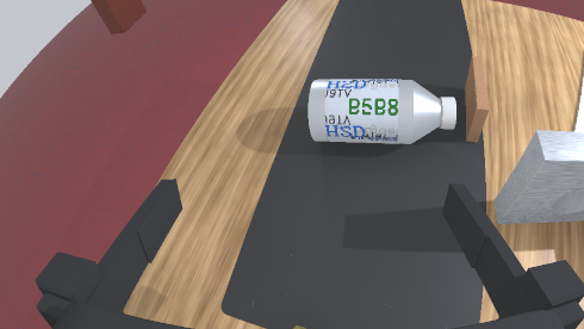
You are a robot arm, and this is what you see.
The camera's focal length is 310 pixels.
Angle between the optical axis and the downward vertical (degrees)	36°
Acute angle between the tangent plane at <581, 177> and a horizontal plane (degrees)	90°
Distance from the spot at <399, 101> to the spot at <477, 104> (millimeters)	72 mm
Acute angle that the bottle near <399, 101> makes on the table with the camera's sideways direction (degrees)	13°
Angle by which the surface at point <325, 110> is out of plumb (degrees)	48°
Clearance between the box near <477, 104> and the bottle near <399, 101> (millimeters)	17 mm
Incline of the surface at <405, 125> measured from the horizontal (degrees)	66°
